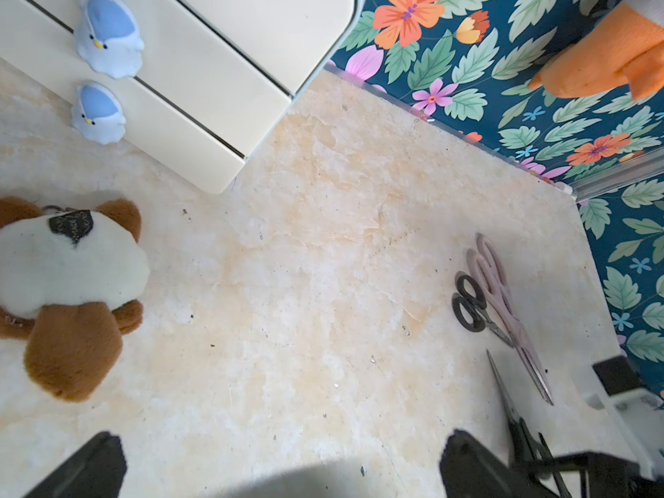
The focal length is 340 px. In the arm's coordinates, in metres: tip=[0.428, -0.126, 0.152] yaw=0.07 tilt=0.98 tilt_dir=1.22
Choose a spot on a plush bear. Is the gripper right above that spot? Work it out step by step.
Plush bear: at (62, 286)
Where the gripper would land: (172, 426)
Gap right in the picture ≈ -0.068 m
Gap up in the picture ≈ 0.060 m
Picture right, in the arm's axes = (cos(yaw), sin(yaw)) = (cos(0.07), sin(0.07)) = (0.998, 0.070)
Picture up, in the arm's axes = (-sin(yaw), cos(yaw)) = (-0.070, 0.998)
Move = gap right × picture right + gap up × picture up = -0.068 × (0.998, 0.070) + 0.060 × (-0.070, 0.998) = (-0.072, 0.055) m
Target = tip + move = (0.428, -0.126) + (-0.072, 0.055) = (0.356, -0.071) m
Distance to move = √((-0.072)² + 0.055²) = 0.091 m
Lined up (within 0.02 m)? 0.091 ≥ 0.02, so no
